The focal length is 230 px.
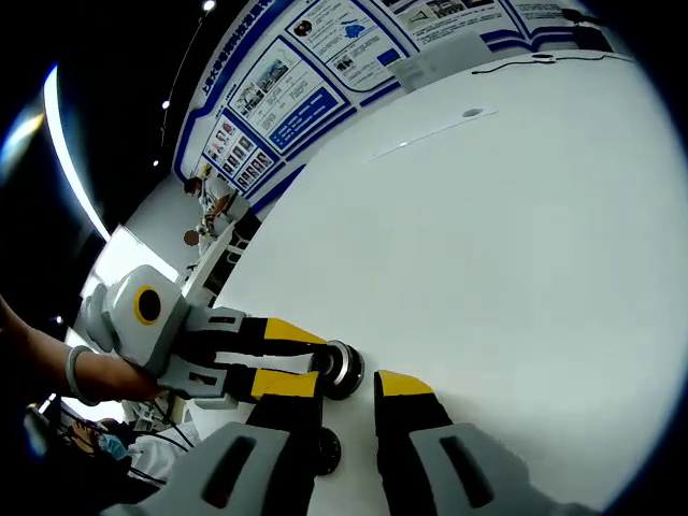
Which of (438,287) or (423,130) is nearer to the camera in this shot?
(438,287)

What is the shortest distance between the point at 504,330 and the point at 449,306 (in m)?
0.043

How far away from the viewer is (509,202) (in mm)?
150

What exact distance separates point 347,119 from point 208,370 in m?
2.388

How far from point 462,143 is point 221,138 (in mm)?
3339

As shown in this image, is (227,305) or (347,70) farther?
(347,70)

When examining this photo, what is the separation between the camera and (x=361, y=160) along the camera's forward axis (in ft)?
1.506

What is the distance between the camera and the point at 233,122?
2.205 m

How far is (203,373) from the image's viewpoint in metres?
0.126

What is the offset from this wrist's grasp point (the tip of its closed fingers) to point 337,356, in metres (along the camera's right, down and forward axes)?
(-0.012, 0.002, 0.025)

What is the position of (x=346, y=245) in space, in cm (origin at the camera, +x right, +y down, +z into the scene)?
(-0.2, -2.4, 27.5)

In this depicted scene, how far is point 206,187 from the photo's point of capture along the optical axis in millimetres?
2019

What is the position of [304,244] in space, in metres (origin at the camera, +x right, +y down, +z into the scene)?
(-0.071, -0.034, 0.366)

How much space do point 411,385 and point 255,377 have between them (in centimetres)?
10.1

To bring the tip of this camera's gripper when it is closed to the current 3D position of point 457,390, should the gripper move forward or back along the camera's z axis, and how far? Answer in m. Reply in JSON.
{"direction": "back", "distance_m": 0.023}

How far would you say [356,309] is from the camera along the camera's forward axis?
19.8 centimetres

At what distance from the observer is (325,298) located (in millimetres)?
239

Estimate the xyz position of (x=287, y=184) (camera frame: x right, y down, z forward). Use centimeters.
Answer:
(-84.4, -112.9, 294.6)

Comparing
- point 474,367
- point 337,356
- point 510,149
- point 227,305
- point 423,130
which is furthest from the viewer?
point 227,305

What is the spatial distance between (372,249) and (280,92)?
2.491m

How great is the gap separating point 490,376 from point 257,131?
9.914ft

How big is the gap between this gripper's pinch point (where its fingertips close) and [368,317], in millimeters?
62

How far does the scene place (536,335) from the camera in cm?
8.8

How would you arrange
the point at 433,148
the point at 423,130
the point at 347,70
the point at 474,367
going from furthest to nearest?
the point at 347,70, the point at 423,130, the point at 433,148, the point at 474,367

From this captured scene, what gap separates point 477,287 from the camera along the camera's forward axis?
0.133 m

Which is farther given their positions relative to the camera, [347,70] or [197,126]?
[197,126]

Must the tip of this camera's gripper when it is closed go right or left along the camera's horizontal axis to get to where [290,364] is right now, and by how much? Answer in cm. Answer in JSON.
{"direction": "left", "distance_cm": 6.1}
